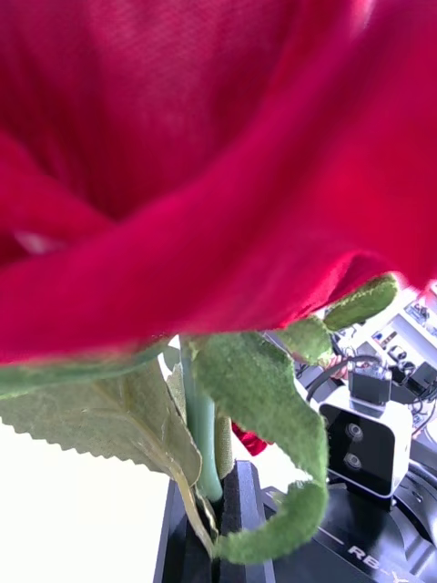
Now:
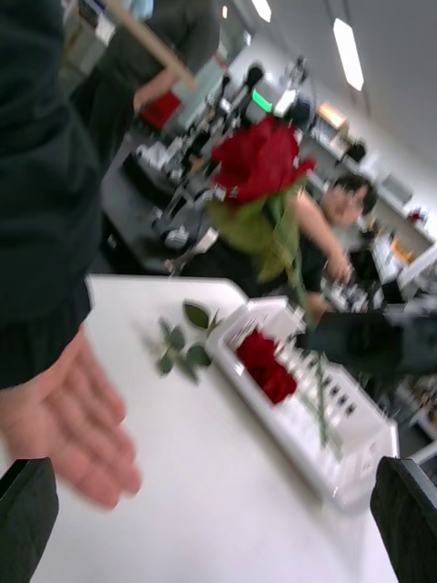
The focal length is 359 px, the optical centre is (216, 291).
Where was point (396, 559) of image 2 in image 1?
on the gripper
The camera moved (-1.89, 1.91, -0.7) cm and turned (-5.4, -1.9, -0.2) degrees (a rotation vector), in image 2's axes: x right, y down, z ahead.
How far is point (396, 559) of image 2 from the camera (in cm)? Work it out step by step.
In image 1: it moves with the camera, so can't triangulate
Depth by eye ≈ 8.7 cm
